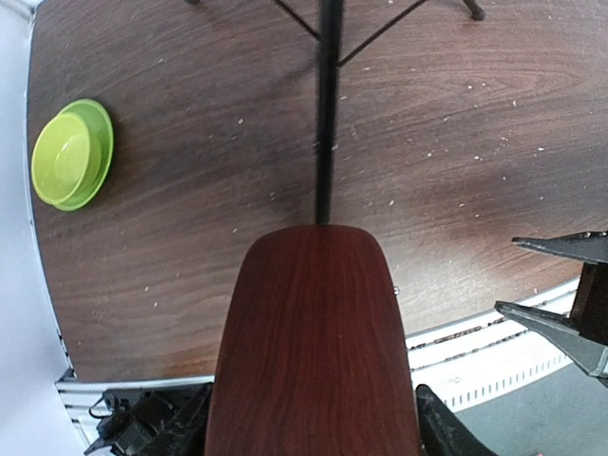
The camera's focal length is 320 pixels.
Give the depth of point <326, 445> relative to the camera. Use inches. The estimated depth of point <326, 445> from the camera is 2.6 in.
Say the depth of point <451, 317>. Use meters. From the lens, point <451, 317> is about 0.352 m away.
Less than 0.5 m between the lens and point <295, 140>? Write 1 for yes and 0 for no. 1
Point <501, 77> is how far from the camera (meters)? The camera sees point <501, 77> at a depth of 0.330 m.
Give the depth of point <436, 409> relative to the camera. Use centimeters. Relative to the camera, point <436, 409> sits at a depth of 7.4 cm.
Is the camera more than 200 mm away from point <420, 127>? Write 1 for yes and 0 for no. 1
